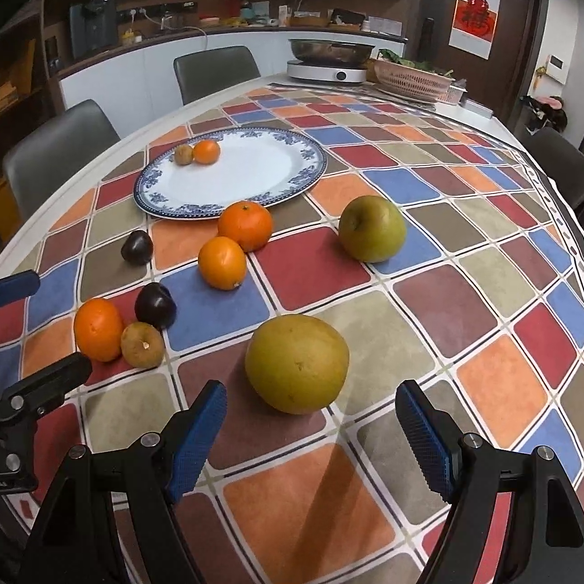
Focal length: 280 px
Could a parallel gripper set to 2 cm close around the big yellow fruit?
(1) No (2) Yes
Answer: 1
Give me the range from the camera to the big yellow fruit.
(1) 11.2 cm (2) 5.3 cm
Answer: 1
